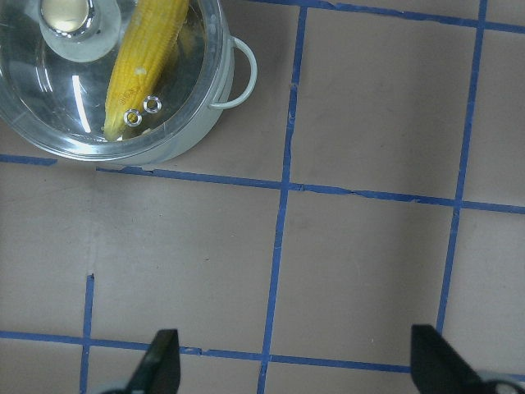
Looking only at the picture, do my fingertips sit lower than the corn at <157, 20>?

yes

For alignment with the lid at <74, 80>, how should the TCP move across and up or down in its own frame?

22.2cm to the left, 15.7cm up

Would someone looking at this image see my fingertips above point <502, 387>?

yes

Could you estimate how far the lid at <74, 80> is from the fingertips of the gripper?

about 38.8cm

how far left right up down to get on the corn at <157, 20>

12.2cm to the left, 21.3cm up

